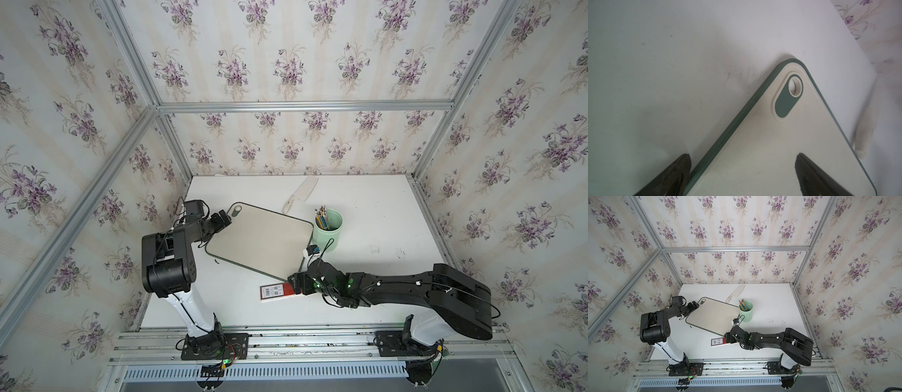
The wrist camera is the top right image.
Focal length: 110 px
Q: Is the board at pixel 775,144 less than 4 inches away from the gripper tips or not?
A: yes
